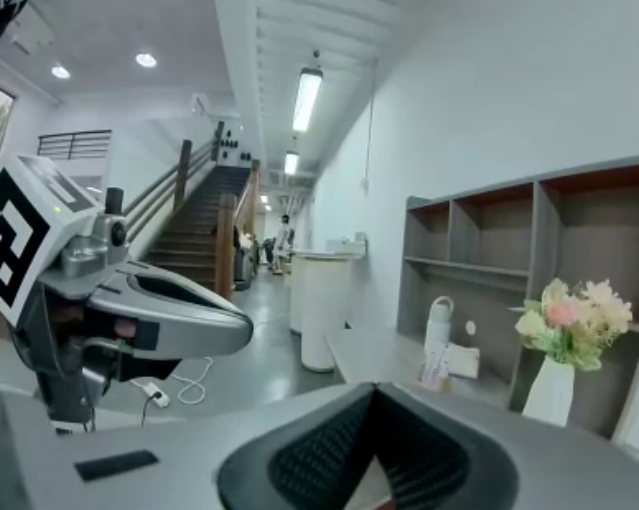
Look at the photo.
**Depth-wise, which is further back, the spot at pixel (361, 249) or the spot at pixel (539, 81)?**
The spot at pixel (361, 249)

**Verify: the spot at pixel (336, 150) has smaller depth from the camera than the spot at pixel (213, 311).**
Nope

**How much more remote from the camera is the spot at pixel (320, 106) than the spot at pixel (460, 323)? [meters] A rough figure will do.**
2.2 metres

**Not the pixel distance, the real one: how far is the spot at pixel (336, 150) from the spot at pixel (275, 168)? [meters] A rough figure will do.**
2.1 metres

**Is distance camera to the spot at pixel (275, 168) smaller than 10 metres?**
Yep

